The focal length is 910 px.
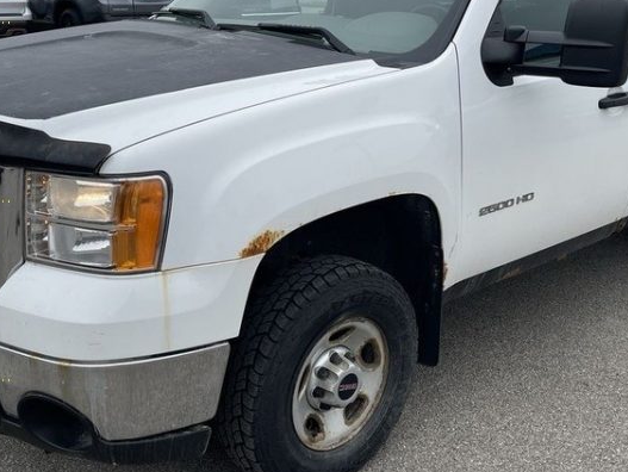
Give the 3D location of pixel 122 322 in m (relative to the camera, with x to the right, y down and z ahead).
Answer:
(-0.49, 0.22, 2.37)

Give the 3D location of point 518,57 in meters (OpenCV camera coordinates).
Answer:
(0.73, -0.64, 3.25)

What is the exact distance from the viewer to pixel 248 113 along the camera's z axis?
8.36ft

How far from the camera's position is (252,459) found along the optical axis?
279 cm

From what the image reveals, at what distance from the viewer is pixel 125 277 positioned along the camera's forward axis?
239 cm

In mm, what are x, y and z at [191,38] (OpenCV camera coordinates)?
(-466, -749, 3459)

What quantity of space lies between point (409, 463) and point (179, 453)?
99 centimetres

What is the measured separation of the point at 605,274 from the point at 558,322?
34.1 inches

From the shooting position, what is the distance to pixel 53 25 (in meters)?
14.4

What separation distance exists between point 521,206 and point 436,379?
2.90 feet

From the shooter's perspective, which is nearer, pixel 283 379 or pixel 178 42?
pixel 283 379

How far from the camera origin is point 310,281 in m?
2.77

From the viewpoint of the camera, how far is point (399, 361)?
3.18 metres

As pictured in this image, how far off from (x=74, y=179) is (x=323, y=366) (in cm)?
102

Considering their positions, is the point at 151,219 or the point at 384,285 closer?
the point at 151,219

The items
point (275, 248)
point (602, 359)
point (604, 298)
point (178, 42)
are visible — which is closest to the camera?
point (275, 248)

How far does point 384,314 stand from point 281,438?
1.75 feet

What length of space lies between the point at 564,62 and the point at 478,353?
158 centimetres

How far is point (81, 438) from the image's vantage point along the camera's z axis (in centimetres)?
258

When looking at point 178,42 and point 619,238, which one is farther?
point 619,238

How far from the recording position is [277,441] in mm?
2801

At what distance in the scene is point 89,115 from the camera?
253cm

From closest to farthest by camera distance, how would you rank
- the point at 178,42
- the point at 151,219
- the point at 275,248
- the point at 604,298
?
1. the point at 151,219
2. the point at 275,248
3. the point at 178,42
4. the point at 604,298
